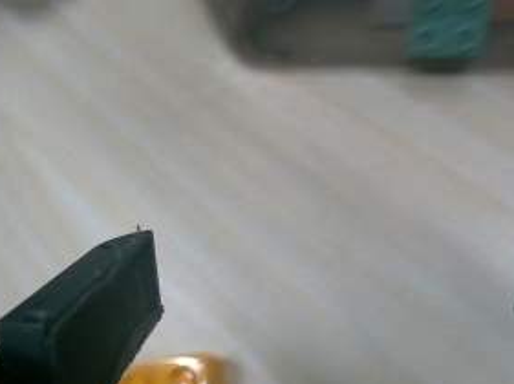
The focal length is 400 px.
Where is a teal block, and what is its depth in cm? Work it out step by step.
Location: (450, 22)
Edges: (410, 30), (485, 30)
Size in the image = 485 - 410 = 75 px
Physical size ≈ 3.1 cm
Distance = focal length × physical size / size in the image = 400 × 3.1 / 75 = 16.5 cm
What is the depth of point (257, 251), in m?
0.164
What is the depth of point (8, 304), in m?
0.171
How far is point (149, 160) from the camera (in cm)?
19.3
